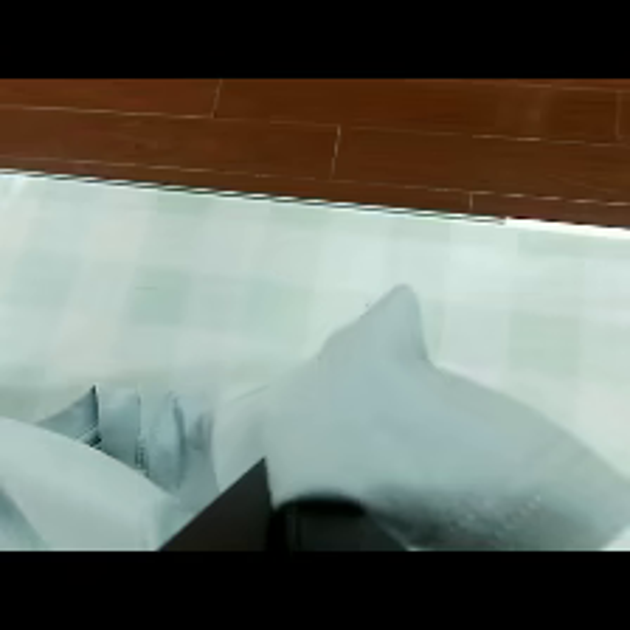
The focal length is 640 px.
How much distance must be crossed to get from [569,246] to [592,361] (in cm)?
7.1

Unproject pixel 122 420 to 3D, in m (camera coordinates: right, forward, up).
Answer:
(-0.085, 0.363, -0.039)

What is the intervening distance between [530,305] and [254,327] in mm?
161

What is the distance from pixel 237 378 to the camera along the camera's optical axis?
37.8 cm

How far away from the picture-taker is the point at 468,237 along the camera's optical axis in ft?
1.28

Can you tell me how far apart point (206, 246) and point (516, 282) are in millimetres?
188

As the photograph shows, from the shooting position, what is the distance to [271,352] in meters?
0.38

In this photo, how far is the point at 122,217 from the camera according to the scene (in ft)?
1.37

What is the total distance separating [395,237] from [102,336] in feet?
0.62

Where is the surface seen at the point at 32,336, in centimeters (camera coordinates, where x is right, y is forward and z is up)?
(-15.0, 40.1, 0.9)

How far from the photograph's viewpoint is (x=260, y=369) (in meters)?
0.38

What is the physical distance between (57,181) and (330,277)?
0.648 feet

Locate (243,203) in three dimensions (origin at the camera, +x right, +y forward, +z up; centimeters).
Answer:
(-1.9, 41.2, 9.4)

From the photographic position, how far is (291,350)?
38.0cm

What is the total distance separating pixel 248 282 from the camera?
1.297ft

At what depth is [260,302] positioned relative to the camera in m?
0.39

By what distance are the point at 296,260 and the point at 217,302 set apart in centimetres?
5.5

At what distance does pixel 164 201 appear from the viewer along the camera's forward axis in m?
0.42
